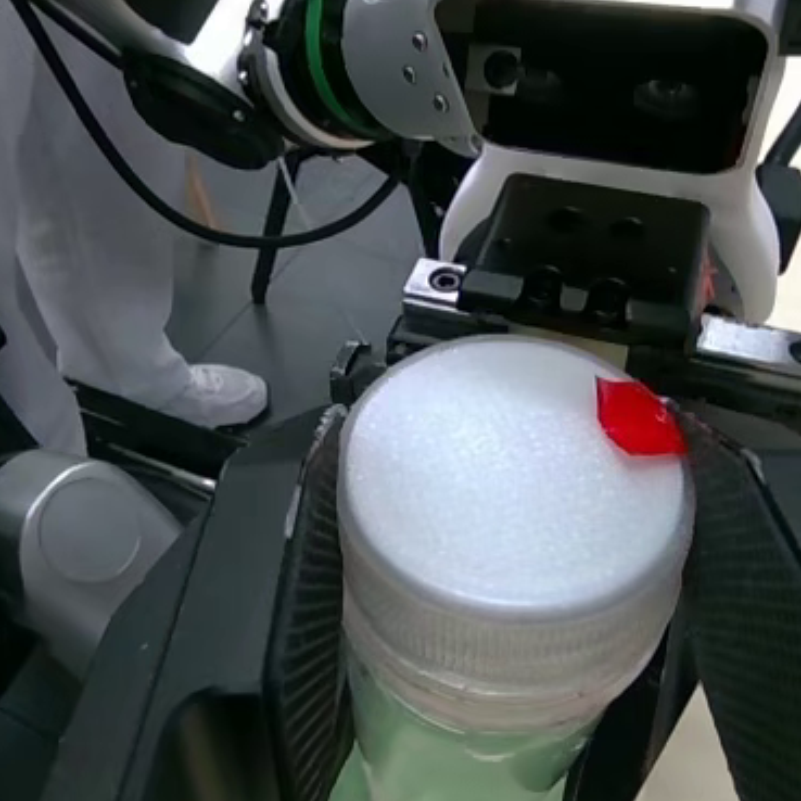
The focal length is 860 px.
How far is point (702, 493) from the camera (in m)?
0.08
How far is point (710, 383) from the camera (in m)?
0.12
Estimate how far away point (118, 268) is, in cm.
93.9
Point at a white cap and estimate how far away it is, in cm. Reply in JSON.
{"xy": [513, 550], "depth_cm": 8.1}
